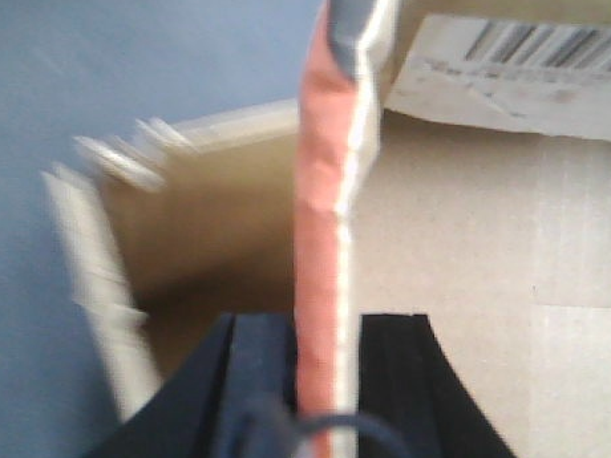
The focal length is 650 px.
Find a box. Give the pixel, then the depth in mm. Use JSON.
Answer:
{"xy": [498, 239], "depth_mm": 202}

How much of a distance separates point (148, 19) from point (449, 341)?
581 millimetres

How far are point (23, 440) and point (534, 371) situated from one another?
15.41 inches

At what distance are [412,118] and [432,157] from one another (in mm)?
15

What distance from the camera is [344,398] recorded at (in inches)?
3.52

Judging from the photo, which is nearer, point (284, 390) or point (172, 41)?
point (284, 390)

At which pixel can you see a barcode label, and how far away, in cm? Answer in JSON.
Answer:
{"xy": [566, 67], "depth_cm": 13.8}

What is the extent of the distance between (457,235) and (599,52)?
81 millimetres

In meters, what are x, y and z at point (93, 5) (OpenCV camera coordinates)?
(-0.221, -0.233, 0.667)

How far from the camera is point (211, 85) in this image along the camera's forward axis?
67.4cm

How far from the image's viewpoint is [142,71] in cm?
66.1

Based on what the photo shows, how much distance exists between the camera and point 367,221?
198 millimetres

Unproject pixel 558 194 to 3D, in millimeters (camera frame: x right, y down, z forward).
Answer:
(78, -11, 201)

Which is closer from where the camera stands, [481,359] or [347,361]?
[347,361]

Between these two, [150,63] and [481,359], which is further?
[150,63]

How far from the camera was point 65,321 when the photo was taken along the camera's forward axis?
513mm

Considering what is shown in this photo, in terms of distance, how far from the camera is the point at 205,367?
9.6 cm

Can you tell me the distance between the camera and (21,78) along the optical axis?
622mm

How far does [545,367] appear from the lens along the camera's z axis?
0.211 m
